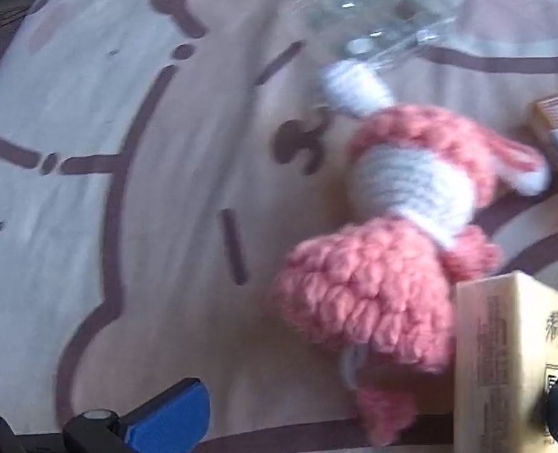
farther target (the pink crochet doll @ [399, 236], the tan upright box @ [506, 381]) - The pink crochet doll
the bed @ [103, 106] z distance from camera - 28.4 cm
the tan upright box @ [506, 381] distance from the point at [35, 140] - 29.0 cm
